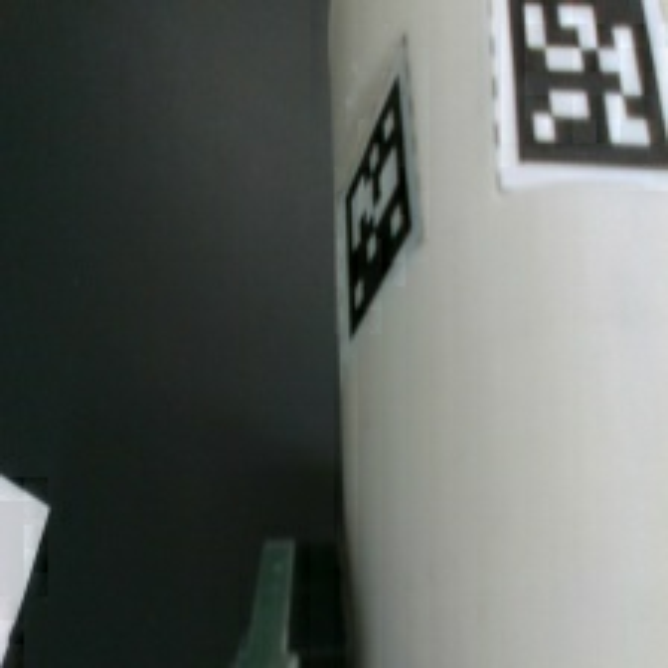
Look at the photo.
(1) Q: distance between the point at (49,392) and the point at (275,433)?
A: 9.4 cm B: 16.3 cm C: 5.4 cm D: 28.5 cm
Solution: A
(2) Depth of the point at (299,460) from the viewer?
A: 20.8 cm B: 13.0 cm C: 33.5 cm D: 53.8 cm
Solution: A
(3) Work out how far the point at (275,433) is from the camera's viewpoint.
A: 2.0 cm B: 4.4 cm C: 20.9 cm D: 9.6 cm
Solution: C
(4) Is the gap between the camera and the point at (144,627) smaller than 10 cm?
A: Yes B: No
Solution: B
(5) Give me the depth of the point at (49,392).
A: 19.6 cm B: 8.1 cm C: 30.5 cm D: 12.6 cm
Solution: A
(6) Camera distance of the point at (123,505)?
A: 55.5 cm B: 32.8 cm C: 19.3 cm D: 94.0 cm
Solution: C
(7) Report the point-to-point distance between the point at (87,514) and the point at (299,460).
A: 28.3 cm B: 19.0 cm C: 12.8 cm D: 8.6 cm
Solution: D
